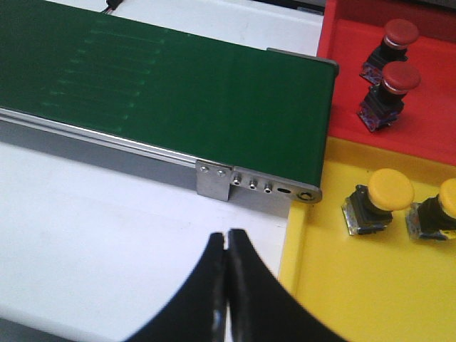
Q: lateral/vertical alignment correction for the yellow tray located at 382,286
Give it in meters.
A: right 0.139 meters and down 0.150 meters
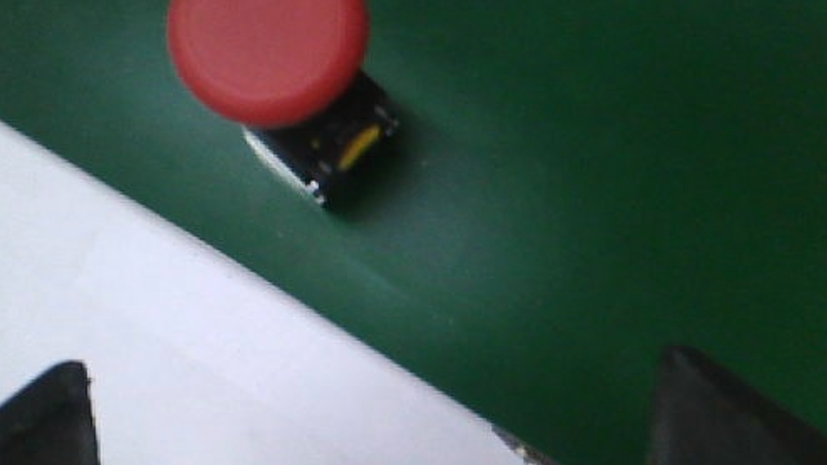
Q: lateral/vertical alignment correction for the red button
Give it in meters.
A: left 0.023 meters and up 0.048 meters
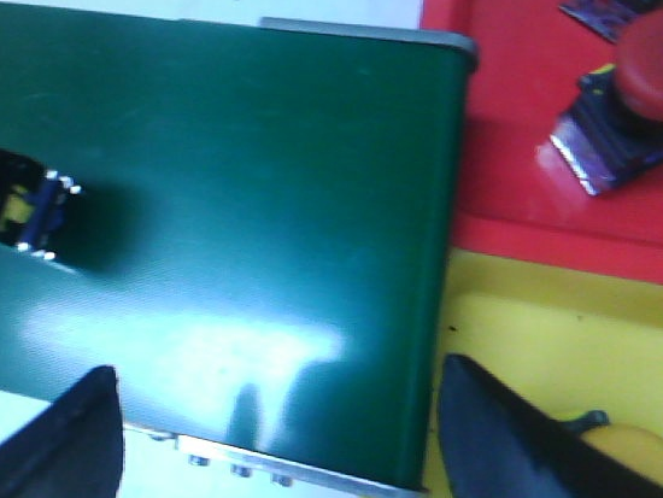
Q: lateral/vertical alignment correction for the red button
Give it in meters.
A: right 0.113 meters and up 0.054 meters
